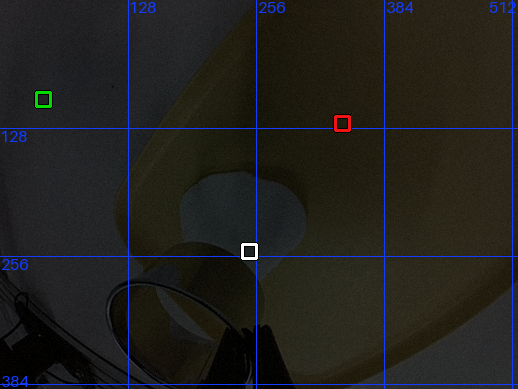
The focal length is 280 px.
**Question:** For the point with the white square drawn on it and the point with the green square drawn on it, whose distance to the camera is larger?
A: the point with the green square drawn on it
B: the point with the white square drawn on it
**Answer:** A: the point with the green square drawn on it

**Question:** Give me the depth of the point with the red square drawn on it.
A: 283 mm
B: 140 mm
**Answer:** B: 140 mm

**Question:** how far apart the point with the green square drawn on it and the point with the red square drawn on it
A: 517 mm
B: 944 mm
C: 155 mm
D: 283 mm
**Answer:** D: 283 mm

